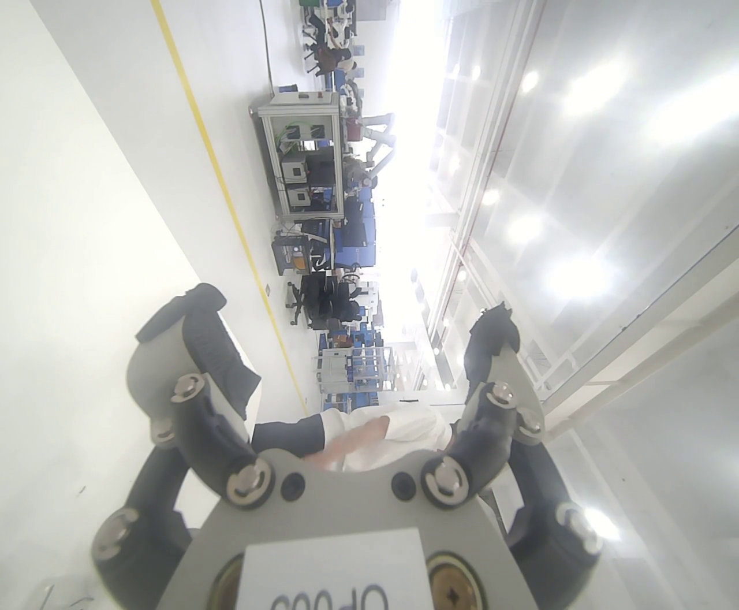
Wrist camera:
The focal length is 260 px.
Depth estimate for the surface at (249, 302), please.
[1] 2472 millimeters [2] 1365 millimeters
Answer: [1] 2472 millimeters
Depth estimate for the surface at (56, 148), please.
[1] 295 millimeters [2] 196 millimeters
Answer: [1] 295 millimeters
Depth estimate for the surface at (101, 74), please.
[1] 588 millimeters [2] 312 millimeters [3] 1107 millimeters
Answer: [3] 1107 millimeters
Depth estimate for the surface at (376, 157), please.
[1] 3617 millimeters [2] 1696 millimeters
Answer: [1] 3617 millimeters
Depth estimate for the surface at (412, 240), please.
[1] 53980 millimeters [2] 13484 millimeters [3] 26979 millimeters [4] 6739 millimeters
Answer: [4] 6739 millimeters
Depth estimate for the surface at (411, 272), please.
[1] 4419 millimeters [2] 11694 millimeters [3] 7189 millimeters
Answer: [3] 7189 millimeters
